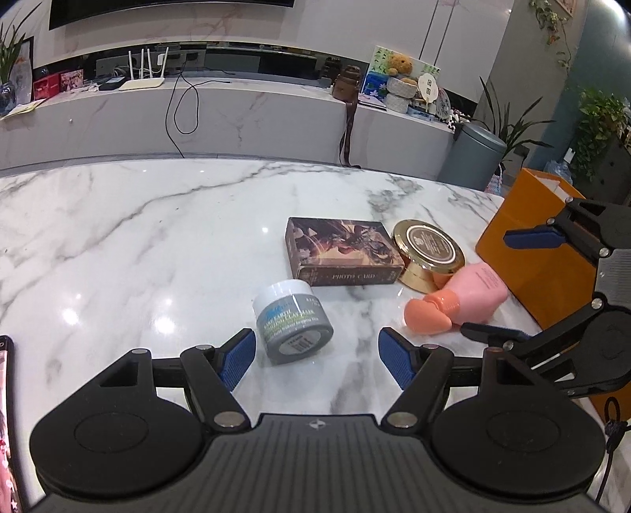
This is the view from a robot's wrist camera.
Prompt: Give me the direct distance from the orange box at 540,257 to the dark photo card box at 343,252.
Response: approx. 21.0 cm

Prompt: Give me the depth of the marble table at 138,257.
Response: approx. 20.4 cm

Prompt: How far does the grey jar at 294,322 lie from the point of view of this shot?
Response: approx. 15.3 cm

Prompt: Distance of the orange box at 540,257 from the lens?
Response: approx. 23.8 cm

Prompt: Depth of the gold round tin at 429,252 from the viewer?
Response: approx. 24.1 cm

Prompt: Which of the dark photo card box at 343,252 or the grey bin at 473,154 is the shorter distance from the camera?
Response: the dark photo card box

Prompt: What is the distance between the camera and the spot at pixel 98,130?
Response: approx. 92.7 cm

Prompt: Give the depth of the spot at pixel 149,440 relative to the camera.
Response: approx. 4.6 cm

